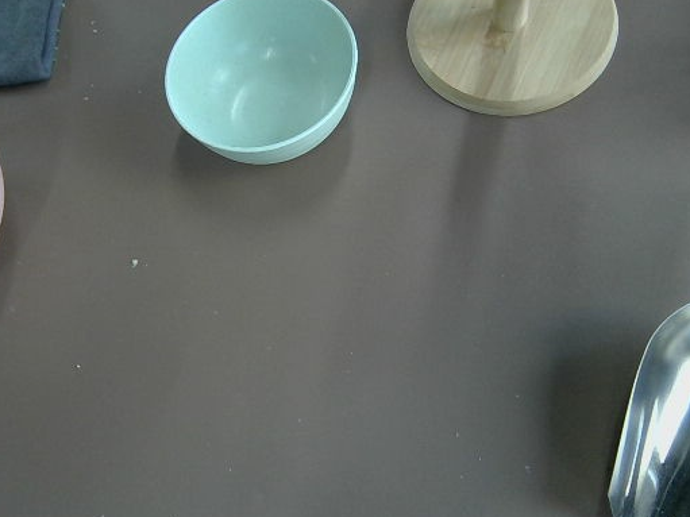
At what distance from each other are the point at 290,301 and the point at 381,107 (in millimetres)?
161

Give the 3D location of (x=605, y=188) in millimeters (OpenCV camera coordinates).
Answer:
(173, -47, 419)

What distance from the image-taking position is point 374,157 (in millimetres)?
452

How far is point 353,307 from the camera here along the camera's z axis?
0.416 m

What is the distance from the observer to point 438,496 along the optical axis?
368 mm

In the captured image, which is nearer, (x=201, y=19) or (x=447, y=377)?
(x=447, y=377)

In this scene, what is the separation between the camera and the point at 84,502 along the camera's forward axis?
15.57 inches

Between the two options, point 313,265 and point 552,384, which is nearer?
point 552,384

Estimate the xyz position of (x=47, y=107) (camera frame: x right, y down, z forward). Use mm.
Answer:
(-245, -125, 512)

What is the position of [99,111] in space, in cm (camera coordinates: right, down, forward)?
(-19.8, -11.9, 50.3)

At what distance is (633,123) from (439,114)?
0.432 feet

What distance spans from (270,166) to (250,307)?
108 millimetres

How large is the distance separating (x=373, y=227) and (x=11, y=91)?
1.102 ft

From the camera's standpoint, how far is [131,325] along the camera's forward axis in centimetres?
43.4

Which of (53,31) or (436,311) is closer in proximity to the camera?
(436,311)

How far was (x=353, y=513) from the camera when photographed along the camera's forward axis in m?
0.371

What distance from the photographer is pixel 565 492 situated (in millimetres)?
359

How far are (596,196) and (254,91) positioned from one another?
10.04 inches

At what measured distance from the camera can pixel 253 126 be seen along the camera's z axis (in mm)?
463

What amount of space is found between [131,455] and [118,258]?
0.142 metres

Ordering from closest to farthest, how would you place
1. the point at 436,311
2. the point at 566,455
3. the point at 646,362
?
the point at 646,362
the point at 566,455
the point at 436,311

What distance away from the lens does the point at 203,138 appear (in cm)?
41.3

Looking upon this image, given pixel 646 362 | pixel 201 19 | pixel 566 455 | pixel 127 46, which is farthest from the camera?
pixel 127 46
